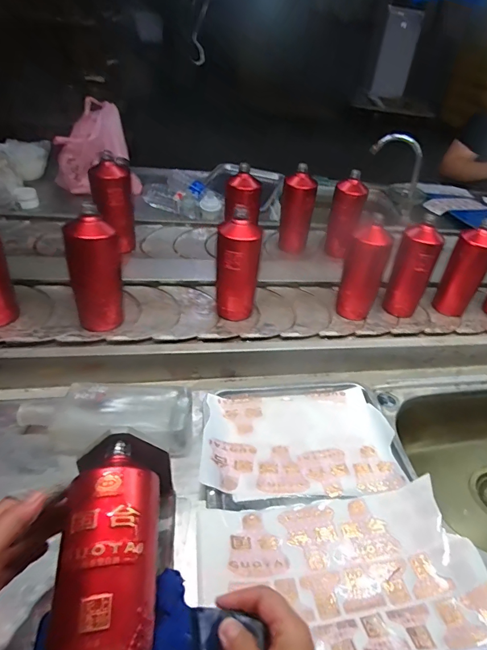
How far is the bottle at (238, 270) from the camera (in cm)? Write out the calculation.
Edge pixels: (242, 205), (231, 321)
Real size ~ 21.8 cm
Size in pixels = sqrt((242 - 231)**2 + (321 - 205)**2) = 117 px
Focal length ~ 400 px
Distance = focal length * real size / size in pixels = 400 * 21.8 / 117 = 74.5 cm
